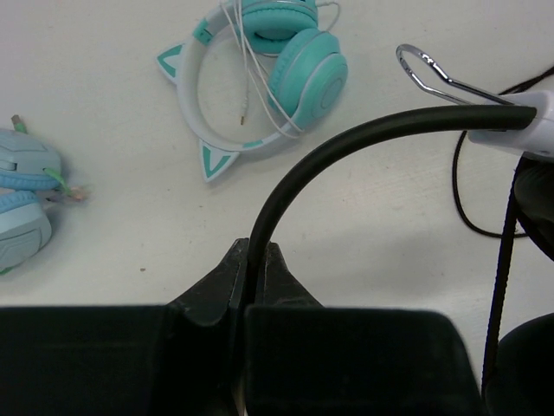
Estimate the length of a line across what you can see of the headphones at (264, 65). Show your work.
Actual span ~ 17.9 cm
Edge pixels: (181, 110), (328, 32)
Span in pixels = sqrt((328 - 181)**2 + (110 - 32)**2) = 166 px
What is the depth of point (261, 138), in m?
0.391
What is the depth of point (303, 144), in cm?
38.2
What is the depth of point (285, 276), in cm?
10.1
